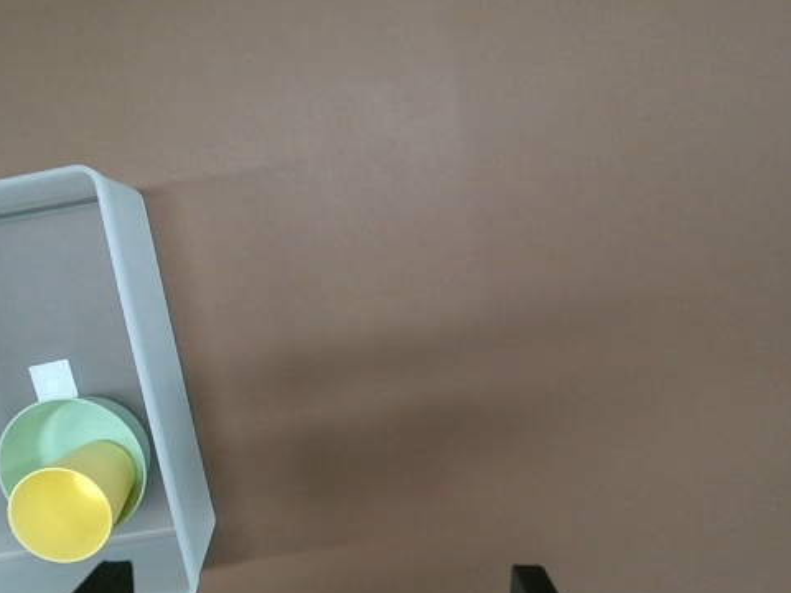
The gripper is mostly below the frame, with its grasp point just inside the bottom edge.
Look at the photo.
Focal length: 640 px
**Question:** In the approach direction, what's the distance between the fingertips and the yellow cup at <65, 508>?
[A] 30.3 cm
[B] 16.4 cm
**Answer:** A

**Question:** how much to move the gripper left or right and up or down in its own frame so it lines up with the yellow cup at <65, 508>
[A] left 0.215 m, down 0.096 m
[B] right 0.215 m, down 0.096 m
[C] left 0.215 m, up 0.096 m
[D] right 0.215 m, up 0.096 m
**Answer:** A

